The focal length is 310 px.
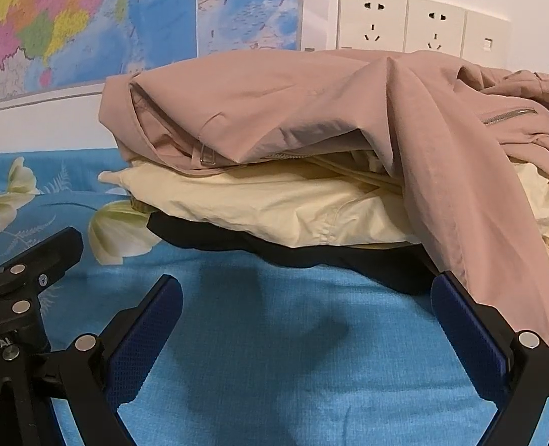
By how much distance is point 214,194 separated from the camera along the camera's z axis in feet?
0.813

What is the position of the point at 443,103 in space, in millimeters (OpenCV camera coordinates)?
(110, -77, 170)

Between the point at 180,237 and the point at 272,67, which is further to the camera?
the point at 180,237

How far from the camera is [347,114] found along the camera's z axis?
0.165 meters

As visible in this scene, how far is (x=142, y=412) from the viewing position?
0.181 meters

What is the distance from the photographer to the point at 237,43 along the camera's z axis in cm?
32.8

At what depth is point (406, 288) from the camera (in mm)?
258

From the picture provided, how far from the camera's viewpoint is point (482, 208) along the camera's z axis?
15.9 centimetres

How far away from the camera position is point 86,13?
313 millimetres

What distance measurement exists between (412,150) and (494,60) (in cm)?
27.1

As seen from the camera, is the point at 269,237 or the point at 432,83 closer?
the point at 432,83

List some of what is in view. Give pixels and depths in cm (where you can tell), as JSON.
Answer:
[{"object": "pink zip jacket", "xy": [295, 107]}, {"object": "black garment", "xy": [285, 251], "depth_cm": 28.4}, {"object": "cream garment", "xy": [254, 203], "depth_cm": 24.8}, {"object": "blue floral sheet", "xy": [305, 369], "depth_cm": 21.5}]

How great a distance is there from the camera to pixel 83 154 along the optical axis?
17.07 inches

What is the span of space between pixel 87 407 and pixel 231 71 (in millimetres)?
237

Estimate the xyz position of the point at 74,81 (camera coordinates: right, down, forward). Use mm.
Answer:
(-327, -211, 381)

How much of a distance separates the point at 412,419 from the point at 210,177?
0.797 feet

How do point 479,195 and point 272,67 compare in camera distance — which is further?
point 272,67

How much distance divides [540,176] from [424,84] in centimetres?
14.0
